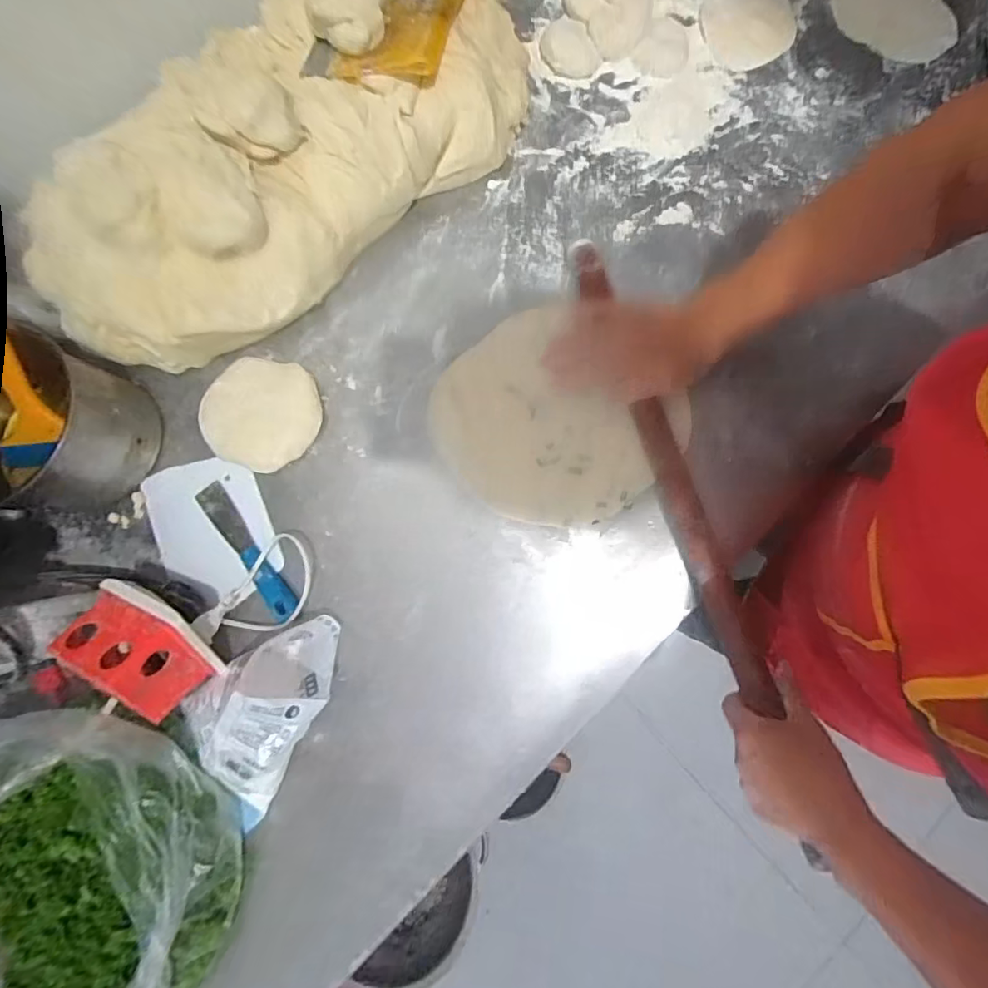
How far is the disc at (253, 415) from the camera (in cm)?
49.7
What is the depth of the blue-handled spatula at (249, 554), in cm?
47.4
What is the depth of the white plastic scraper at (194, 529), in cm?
48.6
